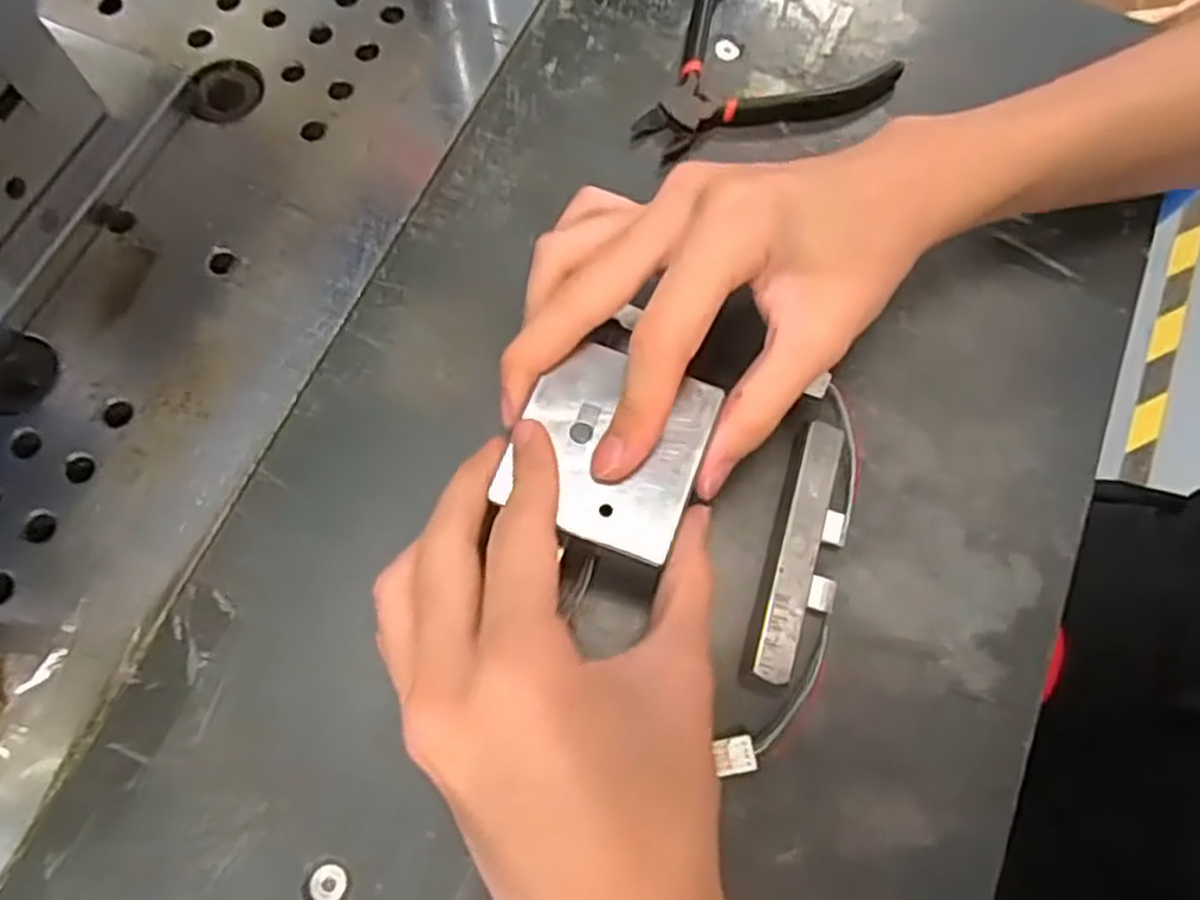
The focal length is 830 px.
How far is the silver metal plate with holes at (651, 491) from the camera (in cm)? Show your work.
Edge pixels: (627, 356), (562, 532)
Physical size ≈ 6.1 cm
Apparent size = sqrt((627 - 562)^2 + (532 - 356)^2) = 188 px
Distance = focal length * physical size / apparent size = 830 * 6.1 / 188 = 26.9 cm
